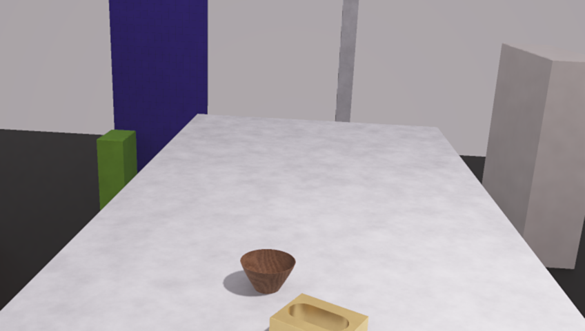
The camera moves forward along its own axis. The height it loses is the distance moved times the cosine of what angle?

73°

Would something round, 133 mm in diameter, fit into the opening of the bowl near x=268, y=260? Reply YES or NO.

NO

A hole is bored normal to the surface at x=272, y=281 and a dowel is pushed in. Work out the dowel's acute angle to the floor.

27°

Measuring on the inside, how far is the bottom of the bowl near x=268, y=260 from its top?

43 mm

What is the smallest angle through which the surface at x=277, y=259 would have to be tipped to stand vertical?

25°

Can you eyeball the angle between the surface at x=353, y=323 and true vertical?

90°

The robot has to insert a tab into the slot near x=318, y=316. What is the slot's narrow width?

41 mm

